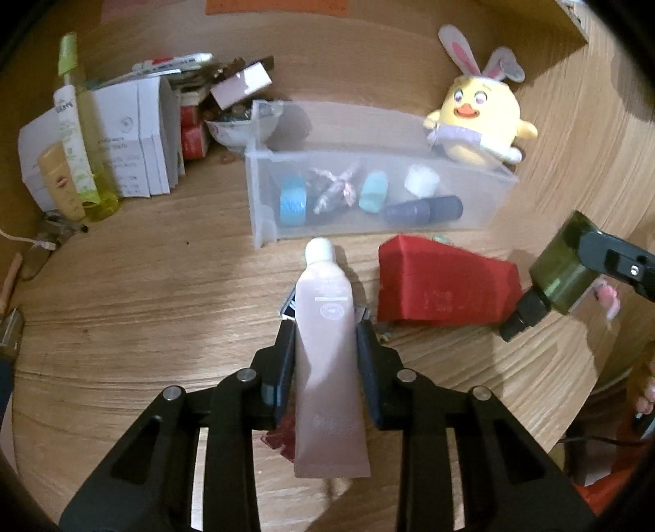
Comparing the wooden desk @ (143, 307) and pixel (378, 349), the more distant object is the wooden desk @ (143, 307).
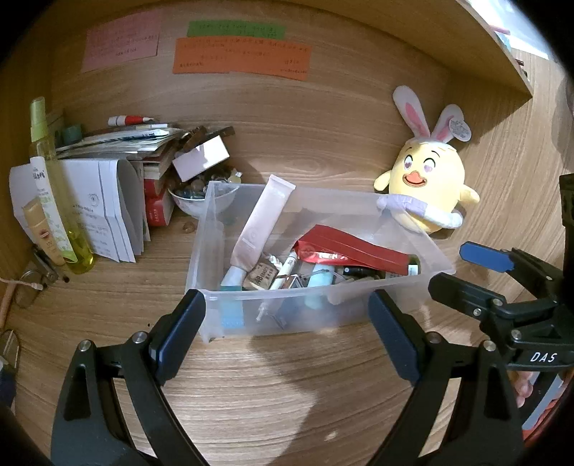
Comparing pixel (246, 145) and the pink tube @ (257, 229), the more distant object is pixel (246, 145).
